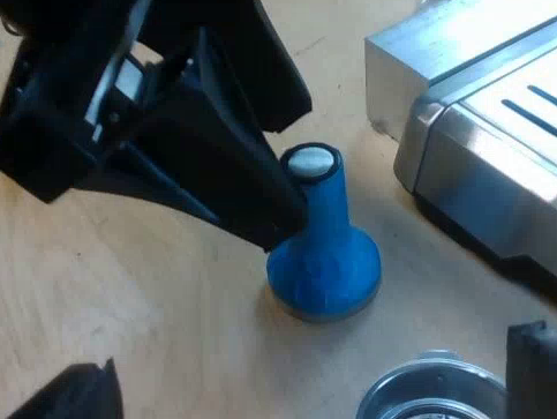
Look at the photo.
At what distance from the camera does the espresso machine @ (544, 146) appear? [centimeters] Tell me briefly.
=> Roughly 28.0 centimetres.
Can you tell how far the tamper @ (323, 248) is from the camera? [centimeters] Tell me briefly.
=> It's 28.7 centimetres away.
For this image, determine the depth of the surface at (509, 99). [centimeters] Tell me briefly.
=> About 30.4 centimetres from the camera.
